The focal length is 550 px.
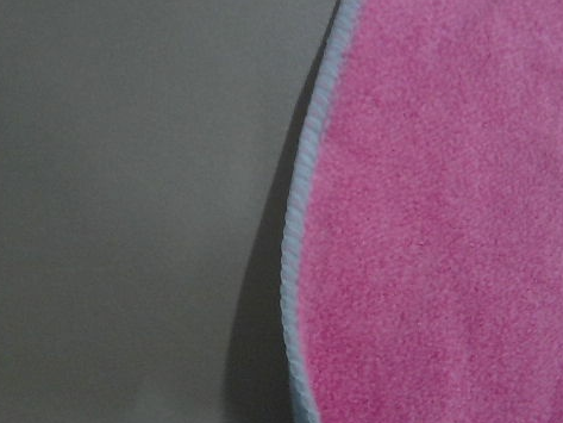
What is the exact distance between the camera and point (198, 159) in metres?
0.162

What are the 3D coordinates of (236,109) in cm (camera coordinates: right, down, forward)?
(-1.3, -3.0, 16.5)

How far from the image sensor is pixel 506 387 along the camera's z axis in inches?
7.51

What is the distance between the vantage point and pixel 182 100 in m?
0.160

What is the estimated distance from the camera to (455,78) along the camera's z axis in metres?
0.188

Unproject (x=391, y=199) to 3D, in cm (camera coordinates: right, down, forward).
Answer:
(3.6, -0.4, 17.9)

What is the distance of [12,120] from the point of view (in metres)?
0.147

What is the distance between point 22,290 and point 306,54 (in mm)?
106

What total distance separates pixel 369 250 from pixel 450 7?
3.43 inches

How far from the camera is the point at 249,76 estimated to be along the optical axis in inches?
6.55

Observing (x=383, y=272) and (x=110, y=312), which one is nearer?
(x=110, y=312)

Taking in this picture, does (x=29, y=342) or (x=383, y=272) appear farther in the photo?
(x=383, y=272)

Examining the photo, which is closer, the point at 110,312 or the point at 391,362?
the point at 110,312

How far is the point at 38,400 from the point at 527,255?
16.4cm

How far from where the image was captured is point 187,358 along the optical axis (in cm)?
16.0

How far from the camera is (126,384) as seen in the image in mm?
155

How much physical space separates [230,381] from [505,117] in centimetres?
12.9

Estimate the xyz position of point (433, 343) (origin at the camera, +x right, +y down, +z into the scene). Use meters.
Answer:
(0.050, 0.044, 0.182)

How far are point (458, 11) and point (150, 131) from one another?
11.2 cm

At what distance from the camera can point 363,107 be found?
0.177 metres

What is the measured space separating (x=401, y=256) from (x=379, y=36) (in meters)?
0.072
